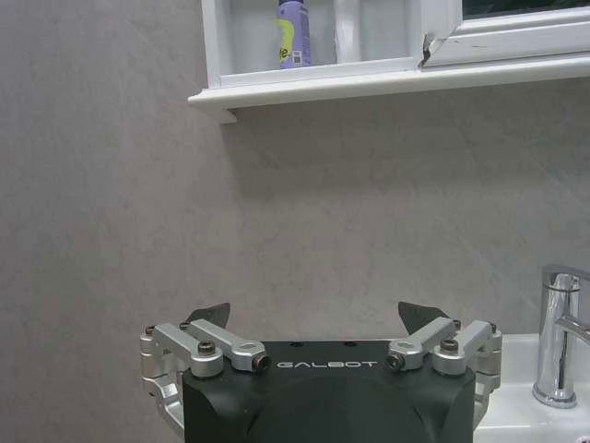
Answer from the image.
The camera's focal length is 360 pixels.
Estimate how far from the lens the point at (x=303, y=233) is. 58.9 cm
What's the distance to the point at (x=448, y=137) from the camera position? 55.3 cm
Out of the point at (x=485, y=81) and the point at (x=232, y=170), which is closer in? The point at (x=485, y=81)
